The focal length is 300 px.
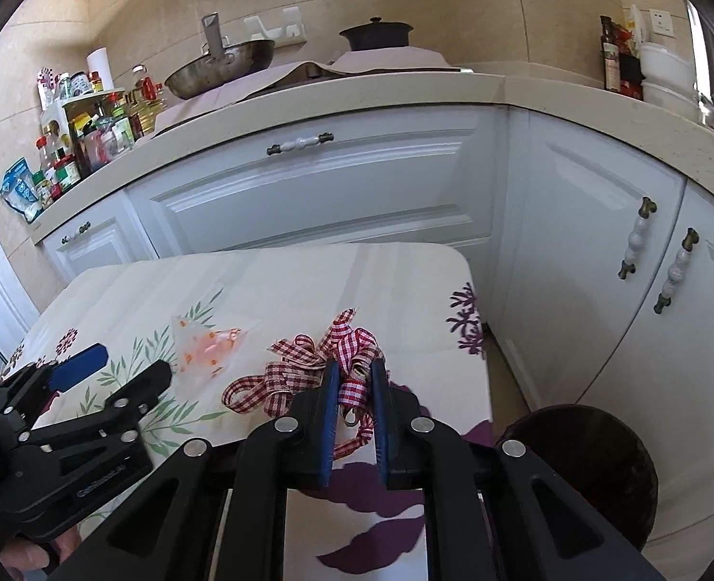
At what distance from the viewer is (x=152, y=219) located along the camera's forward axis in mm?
525

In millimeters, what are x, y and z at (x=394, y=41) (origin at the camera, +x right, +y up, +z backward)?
(97, 643, -557)

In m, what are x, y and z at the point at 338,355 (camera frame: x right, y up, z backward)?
(-0.008, -0.028, -0.125)

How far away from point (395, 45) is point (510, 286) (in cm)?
69.0

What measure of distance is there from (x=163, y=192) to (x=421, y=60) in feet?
2.066

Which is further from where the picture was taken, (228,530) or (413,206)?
(413,206)

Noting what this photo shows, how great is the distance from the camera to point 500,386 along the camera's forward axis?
0.748 meters

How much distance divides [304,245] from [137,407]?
0.529 metres

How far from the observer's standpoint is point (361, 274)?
0.275m

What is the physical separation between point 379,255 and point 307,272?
7.4 centimetres

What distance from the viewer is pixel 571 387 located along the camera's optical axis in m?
0.453

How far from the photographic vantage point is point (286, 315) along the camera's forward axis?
0.809 ft

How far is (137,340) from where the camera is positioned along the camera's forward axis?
9.80 inches

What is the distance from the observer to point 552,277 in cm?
48.9

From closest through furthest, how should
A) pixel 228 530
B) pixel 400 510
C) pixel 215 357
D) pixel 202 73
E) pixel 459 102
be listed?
pixel 228 530
pixel 400 510
pixel 215 357
pixel 459 102
pixel 202 73

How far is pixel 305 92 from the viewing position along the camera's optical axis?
0.412m

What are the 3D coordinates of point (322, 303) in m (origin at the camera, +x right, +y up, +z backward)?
(-0.029, -0.011, -0.252)

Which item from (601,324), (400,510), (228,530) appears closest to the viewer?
(228,530)

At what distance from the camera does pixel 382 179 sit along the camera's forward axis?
55.0 cm

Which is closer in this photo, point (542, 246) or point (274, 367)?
point (274, 367)

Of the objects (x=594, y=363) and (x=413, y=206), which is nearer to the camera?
(x=594, y=363)

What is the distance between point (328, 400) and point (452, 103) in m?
0.567

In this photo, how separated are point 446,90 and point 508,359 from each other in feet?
2.270
